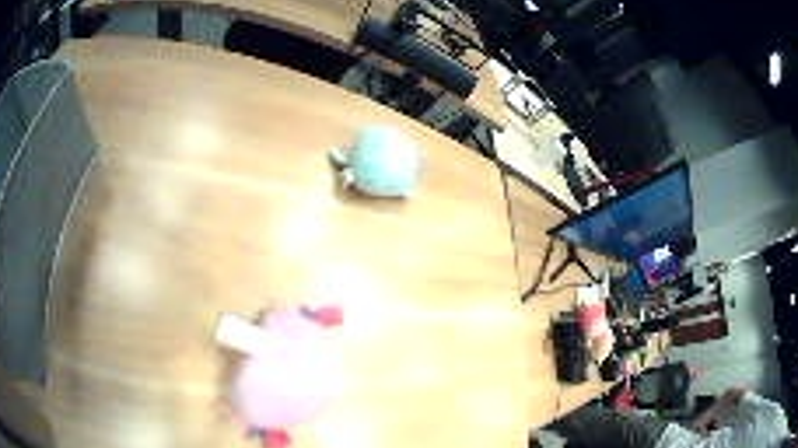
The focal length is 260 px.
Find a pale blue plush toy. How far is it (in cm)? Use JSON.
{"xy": [383, 166], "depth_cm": 37.0}
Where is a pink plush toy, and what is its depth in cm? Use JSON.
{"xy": [288, 379], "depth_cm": 22.8}
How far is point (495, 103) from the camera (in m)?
0.687
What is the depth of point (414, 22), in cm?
42.8
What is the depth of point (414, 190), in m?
0.497
